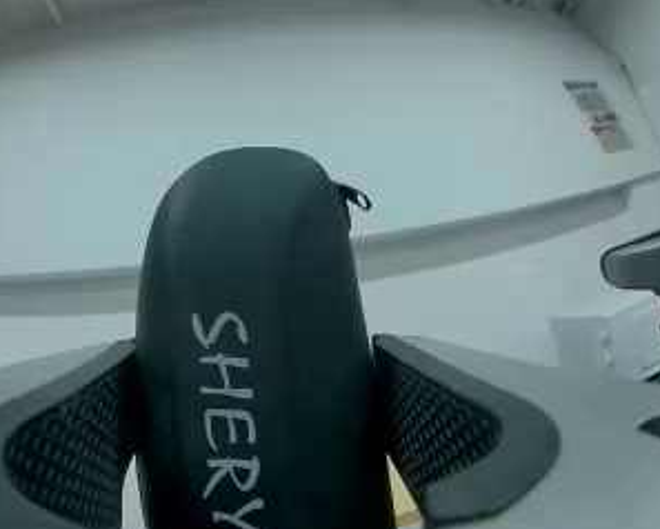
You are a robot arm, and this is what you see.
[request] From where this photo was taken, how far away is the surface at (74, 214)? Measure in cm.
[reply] 112
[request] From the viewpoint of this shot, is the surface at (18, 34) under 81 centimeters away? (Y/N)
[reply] N
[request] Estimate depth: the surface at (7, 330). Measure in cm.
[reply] 109
